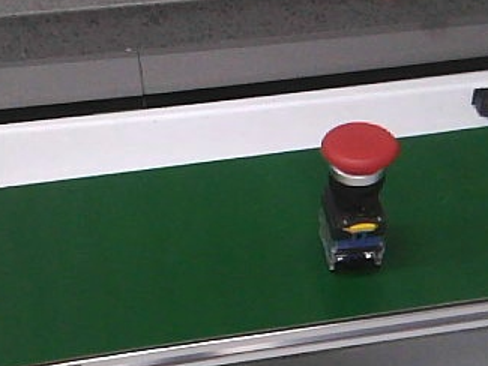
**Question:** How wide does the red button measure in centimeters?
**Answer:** about 3.7 cm

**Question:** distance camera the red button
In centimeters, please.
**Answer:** about 35.8 cm

